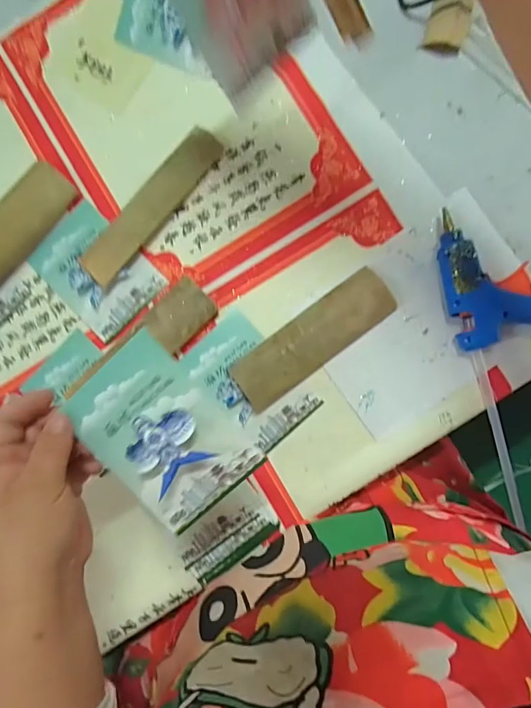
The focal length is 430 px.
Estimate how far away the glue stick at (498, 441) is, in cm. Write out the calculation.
Edge pixels: (476, 351), (523, 531)
Actual span: about 16.9 cm
Span in the image = sqrt((523 - 476)^2 + (531 - 351)^2) = 186 px
Distance = focal length * actual span / span in the image = 430 * 16.9 / 186 = 39.1 cm
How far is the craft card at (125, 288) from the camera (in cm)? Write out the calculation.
Edge pixels: (53, 229), (138, 314)
Actual span: about 11.8 cm
Span in the image = sqrt((138 - 53)^2 + (314 - 229)^2) = 120 px
Distance = focal length * actual span / span in the image = 430 * 11.8 / 120 = 42.3 cm
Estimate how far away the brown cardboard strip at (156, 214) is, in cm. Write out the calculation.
Edge pixels: (213, 136), (90, 277)
Actual span: about 17.9 cm
Span in the image = sqrt((213 - 90)^2 + (277 - 136)^2) = 187 px
Distance = focal length * actual span / span in the image = 430 * 17.9 / 187 = 41.2 cm
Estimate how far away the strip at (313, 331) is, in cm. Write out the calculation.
Edge pixels: (241, 392), (386, 284)
Actual span: about 16.5 cm
Span in the image = sqrt((386 - 241)^2 + (392 - 284)^2) = 181 px
Distance = focal length * actual span / span in the image = 430 * 16.5 / 181 = 39.2 cm
